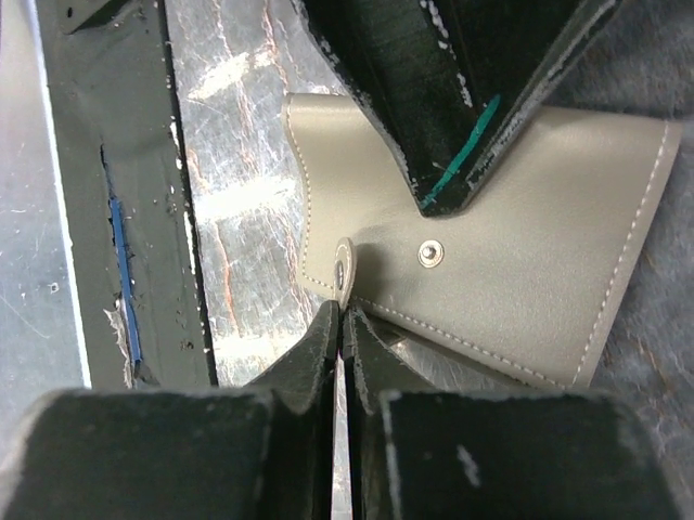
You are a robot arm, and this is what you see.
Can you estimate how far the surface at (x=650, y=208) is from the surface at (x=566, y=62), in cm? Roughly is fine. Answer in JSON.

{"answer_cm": 4}

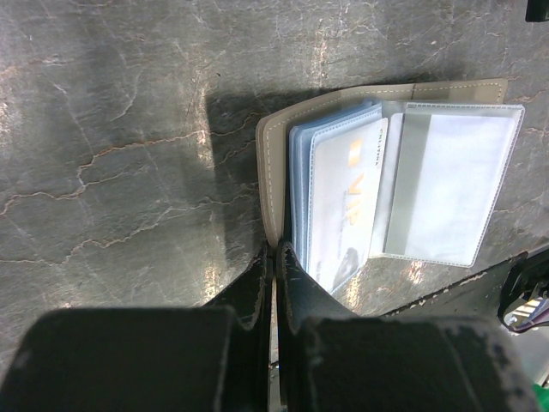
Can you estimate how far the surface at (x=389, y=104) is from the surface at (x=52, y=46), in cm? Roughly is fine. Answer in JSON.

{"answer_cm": 13}

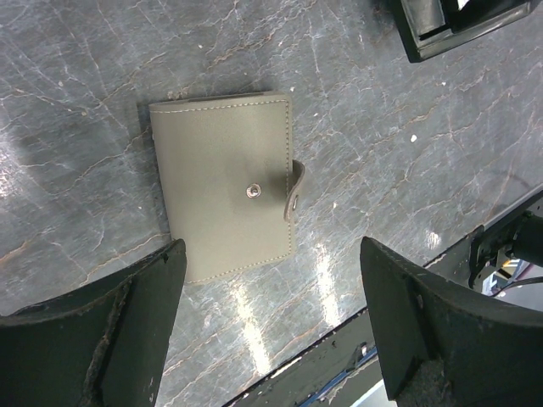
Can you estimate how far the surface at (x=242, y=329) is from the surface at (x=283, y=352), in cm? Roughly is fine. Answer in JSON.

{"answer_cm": 6}

